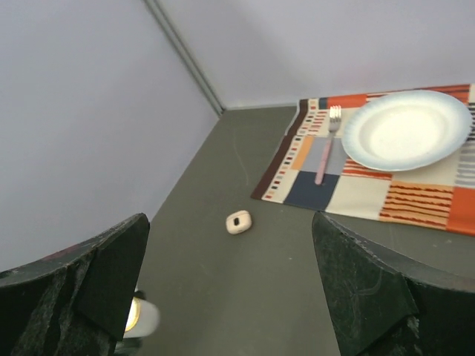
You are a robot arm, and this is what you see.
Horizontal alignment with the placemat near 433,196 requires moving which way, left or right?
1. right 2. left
1. right
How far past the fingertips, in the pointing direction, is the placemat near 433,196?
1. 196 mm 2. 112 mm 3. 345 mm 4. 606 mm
1. 196 mm
